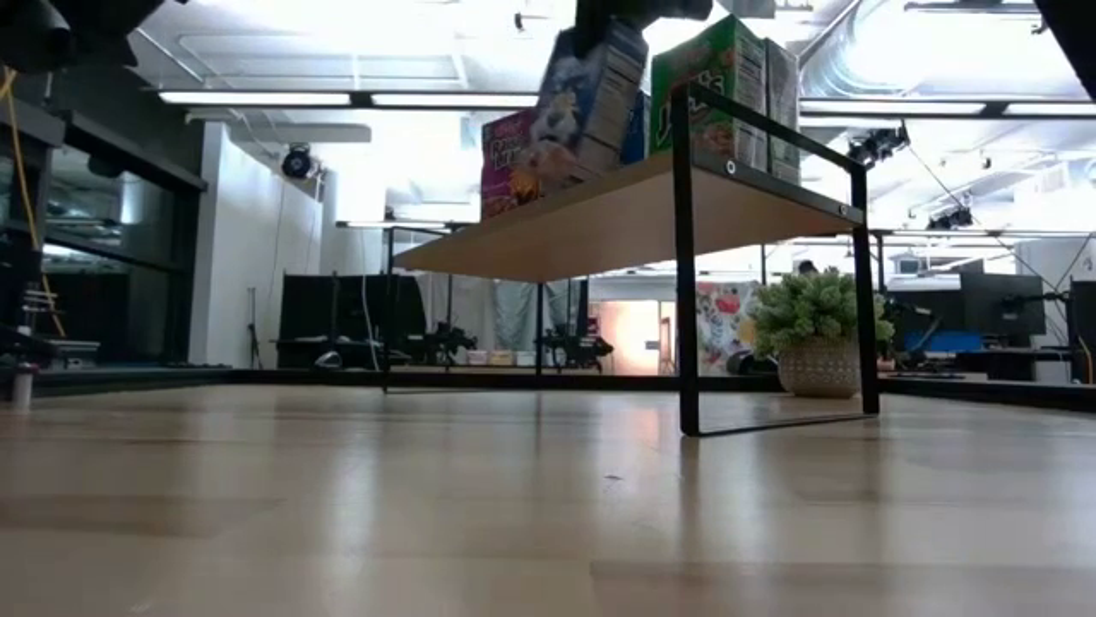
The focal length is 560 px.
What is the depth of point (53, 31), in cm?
41.0
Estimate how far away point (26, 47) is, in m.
0.400
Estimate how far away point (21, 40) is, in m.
0.393
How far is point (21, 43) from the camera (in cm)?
39.5
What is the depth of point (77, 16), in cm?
40.4
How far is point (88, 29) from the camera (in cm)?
40.7
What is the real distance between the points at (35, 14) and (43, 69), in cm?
4.8
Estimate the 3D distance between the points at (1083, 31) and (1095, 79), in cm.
3.4
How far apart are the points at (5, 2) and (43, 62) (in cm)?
4.8
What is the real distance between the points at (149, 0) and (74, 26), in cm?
5.6
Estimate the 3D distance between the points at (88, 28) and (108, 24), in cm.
1.3
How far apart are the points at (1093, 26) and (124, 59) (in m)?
0.695
